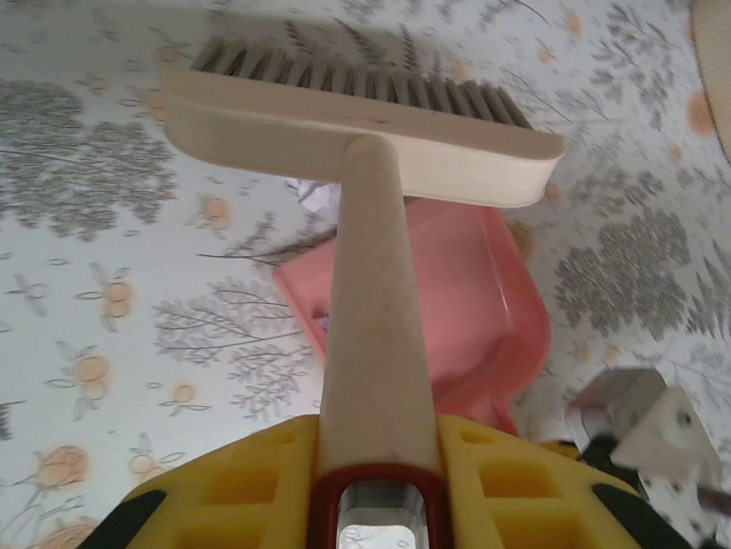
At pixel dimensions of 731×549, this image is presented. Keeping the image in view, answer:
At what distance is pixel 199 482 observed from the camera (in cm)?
6.7

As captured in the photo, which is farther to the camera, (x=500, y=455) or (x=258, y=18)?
(x=258, y=18)

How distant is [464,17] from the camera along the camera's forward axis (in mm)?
292

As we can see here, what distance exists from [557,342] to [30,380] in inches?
12.13

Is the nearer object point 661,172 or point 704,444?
point 704,444

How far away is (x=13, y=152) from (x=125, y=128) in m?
0.047

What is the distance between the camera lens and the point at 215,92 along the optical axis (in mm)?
147

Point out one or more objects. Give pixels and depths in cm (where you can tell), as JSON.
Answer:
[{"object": "pink dustpan", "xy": [480, 297], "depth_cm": 28.9}, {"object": "purple scrap", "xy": [322, 321]}, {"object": "small white paper scrap", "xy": [312, 193], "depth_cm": 24.8}, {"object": "brush", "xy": [371, 286], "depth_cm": 10.1}]

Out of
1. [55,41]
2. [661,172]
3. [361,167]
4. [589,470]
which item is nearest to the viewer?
[589,470]

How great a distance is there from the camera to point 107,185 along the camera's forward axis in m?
0.210

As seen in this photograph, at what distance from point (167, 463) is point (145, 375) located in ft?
0.146

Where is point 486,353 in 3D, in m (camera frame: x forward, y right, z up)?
(0.290, 0.076, -0.051)

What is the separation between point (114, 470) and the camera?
207 millimetres

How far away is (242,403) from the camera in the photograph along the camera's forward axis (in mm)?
230

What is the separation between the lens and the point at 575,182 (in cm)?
32.6

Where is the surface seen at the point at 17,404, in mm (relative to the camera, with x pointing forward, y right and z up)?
(194, -155, -57)

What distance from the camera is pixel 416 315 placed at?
0.333 ft

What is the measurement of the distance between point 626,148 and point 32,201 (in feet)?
1.282
